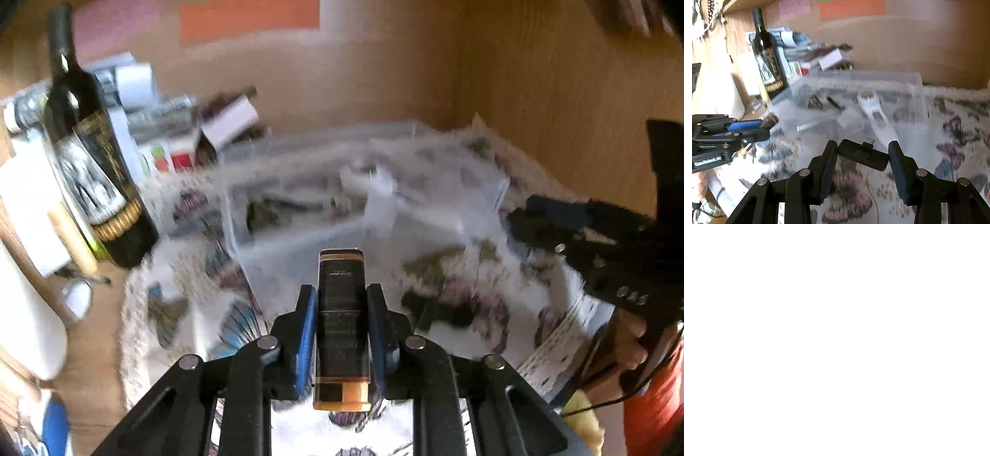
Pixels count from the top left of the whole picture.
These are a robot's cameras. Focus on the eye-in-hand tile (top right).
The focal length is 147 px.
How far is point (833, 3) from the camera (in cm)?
34.7
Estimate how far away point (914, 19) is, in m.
0.322
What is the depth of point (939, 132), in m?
0.235
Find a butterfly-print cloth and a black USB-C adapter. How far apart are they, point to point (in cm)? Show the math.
Butterfly-print cloth: pixel (972, 154), depth ~ 18.3 cm
Black USB-C adapter: pixel (863, 157), depth ~ 11.2 cm
Offset in the image plane ~ 18.5 cm
Depth offset = 18.3 - 11.2 = 7.1 cm
Total distance = sqrt(offset in the image plane**2 + depth offset**2) = sqrt(18.5**2 + 7.1**2) = 19.8 cm
